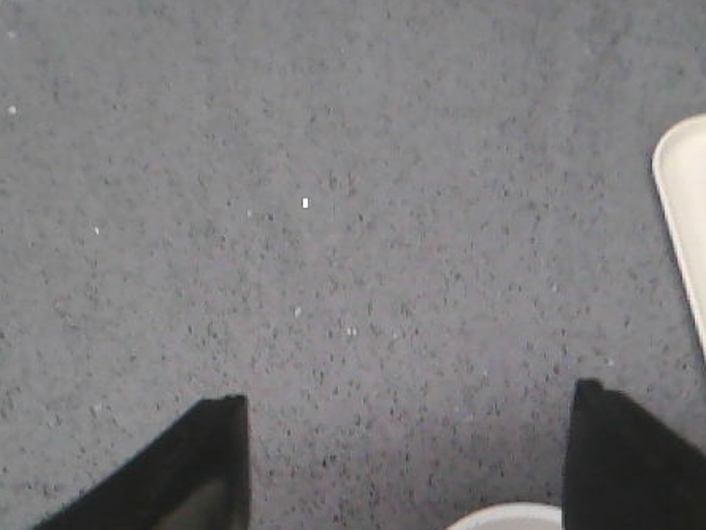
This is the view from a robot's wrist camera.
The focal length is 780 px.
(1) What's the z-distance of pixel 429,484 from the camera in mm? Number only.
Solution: 383
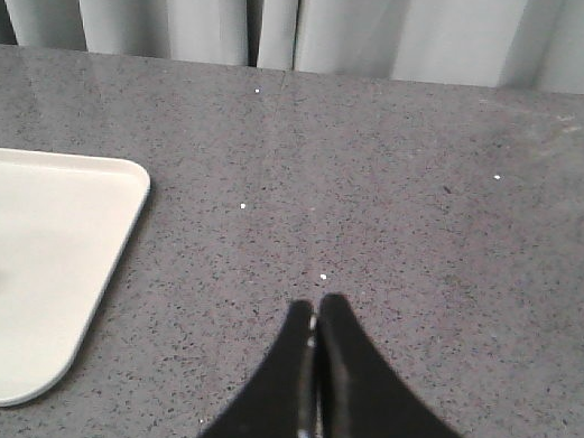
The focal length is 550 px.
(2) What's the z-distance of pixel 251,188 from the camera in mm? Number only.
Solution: 480
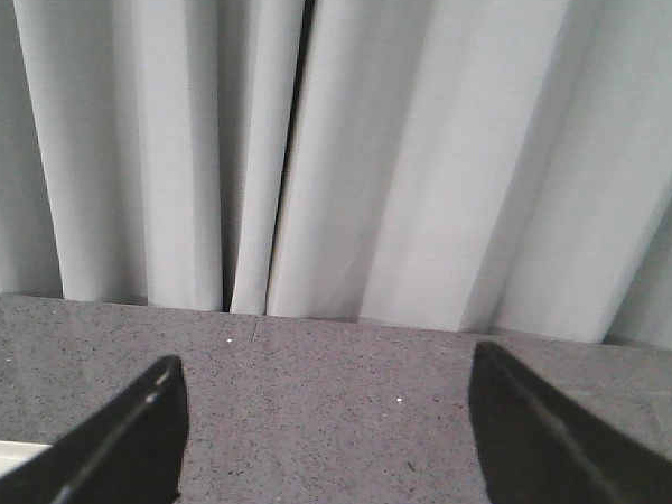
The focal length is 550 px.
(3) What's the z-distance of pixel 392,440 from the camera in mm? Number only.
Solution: 537
